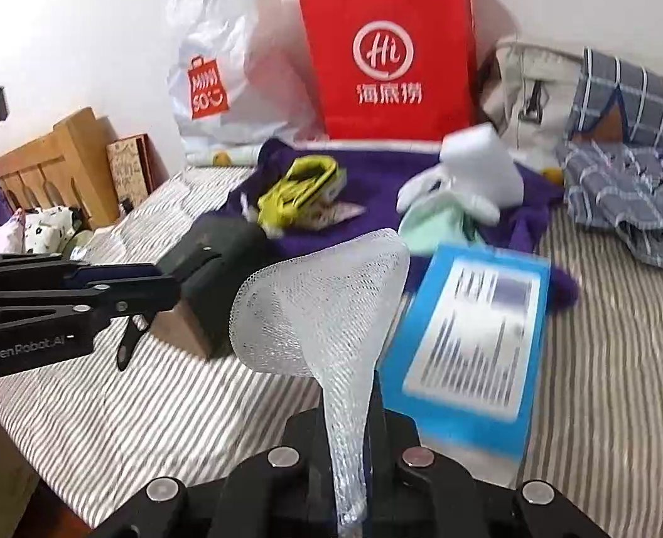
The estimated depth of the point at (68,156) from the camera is 882 millimeters.
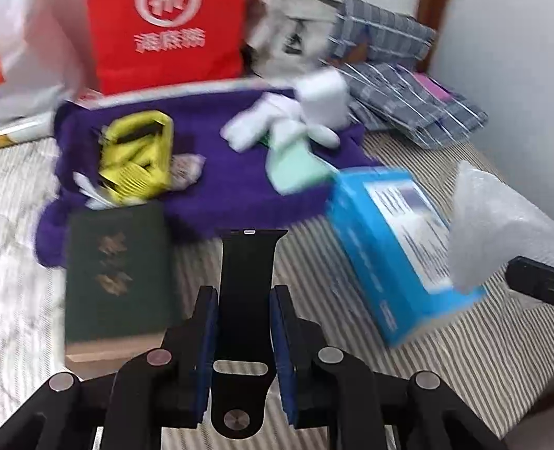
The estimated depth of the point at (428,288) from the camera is 222 millimeters.
